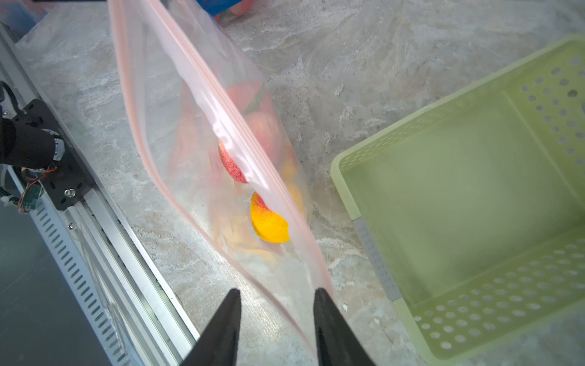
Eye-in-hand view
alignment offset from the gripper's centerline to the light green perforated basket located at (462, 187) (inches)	right by 9.9 and down by 1.8
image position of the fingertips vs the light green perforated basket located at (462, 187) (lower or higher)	lower
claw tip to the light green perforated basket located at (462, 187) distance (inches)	12.6
